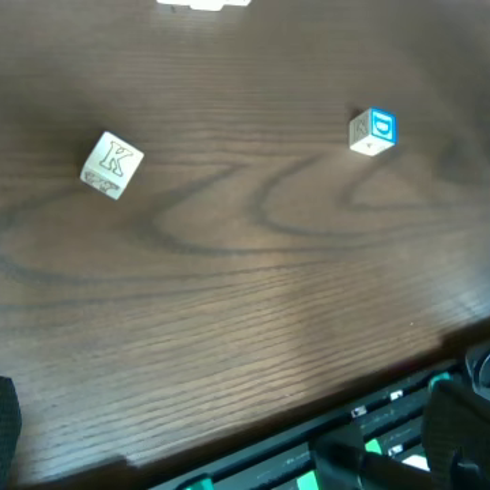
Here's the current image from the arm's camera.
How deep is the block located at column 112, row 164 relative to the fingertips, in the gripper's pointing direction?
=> Around 8.6 inches to go.
